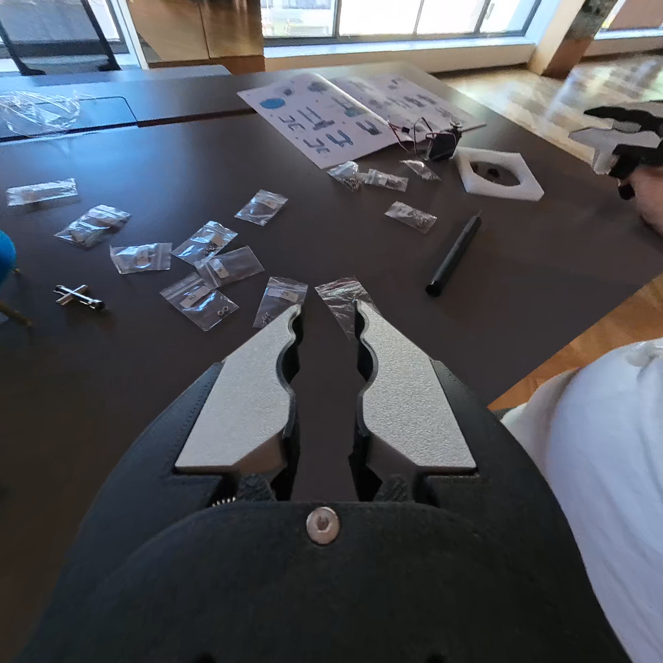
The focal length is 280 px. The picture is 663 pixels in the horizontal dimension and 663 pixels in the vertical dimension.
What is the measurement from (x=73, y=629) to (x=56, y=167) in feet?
1.66

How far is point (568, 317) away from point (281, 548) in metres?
0.38

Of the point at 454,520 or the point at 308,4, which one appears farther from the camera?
the point at 308,4

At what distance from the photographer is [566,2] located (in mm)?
3964

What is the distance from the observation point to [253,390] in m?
0.08

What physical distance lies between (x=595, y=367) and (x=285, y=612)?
320mm

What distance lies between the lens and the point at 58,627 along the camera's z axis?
0.04m

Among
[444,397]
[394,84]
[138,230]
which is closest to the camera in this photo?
[444,397]

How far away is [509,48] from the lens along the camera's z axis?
13.668 ft

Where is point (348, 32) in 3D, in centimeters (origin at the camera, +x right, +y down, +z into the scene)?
(19.4, -346.8, 322.4)

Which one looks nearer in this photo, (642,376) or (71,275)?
(642,376)

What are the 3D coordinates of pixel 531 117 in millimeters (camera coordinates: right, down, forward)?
(2515, -2689, 3502)

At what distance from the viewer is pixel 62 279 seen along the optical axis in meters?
0.27

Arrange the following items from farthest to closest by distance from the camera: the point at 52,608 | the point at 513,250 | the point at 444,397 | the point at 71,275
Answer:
the point at 513,250
the point at 71,275
the point at 444,397
the point at 52,608

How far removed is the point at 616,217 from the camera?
43.1cm

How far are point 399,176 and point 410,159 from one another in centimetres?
6.3

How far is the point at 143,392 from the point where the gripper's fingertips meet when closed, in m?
0.17

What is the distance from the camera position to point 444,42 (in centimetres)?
371.8

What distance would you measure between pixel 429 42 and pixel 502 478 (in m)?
5.38

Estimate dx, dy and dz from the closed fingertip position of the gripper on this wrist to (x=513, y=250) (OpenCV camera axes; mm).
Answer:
(237, -91, 209)

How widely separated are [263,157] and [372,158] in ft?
0.57

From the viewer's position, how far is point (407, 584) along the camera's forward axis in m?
0.04

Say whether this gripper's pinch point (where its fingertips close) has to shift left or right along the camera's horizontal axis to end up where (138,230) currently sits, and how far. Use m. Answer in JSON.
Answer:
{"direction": "left", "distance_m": 0.214}

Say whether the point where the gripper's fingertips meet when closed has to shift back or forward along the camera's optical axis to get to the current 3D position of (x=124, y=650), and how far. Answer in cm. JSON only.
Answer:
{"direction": "back", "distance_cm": 11.5}

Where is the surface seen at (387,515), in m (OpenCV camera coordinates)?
(0.010, 0.034, 0.051)

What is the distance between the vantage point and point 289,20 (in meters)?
2.88

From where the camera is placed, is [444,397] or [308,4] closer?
[444,397]
